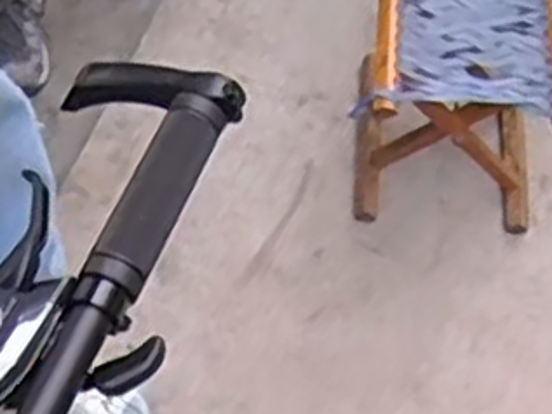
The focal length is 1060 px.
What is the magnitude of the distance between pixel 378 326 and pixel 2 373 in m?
1.035

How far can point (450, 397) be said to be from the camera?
143.3 cm

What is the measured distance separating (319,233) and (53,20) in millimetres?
587

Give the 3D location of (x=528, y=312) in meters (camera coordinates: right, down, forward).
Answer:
(0.365, 0.152, 1.519)

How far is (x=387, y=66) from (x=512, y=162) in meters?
0.351

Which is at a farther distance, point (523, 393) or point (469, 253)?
point (469, 253)

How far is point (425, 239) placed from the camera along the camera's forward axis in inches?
63.03

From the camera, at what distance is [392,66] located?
1392mm

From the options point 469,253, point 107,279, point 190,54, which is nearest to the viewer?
point 107,279

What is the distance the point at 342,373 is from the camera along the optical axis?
146.7cm

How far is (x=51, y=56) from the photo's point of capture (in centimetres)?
173.9

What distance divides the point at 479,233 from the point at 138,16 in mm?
662

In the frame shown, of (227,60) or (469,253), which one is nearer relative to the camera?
(469,253)

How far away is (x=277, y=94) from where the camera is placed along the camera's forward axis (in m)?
1.694

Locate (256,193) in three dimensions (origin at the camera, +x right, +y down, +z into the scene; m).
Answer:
(-0.029, -0.020, 1.629)

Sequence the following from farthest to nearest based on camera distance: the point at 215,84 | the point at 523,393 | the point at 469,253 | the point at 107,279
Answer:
the point at 469,253
the point at 523,393
the point at 215,84
the point at 107,279

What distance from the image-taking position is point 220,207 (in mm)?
1612

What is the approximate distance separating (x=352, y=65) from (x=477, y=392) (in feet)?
1.947

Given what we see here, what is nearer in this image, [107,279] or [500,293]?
[107,279]

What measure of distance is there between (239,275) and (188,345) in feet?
0.482

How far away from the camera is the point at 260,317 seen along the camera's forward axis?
59.98 inches

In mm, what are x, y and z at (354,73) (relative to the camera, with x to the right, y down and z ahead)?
(128, -217, 1731)

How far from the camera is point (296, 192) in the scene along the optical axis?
1.629 m
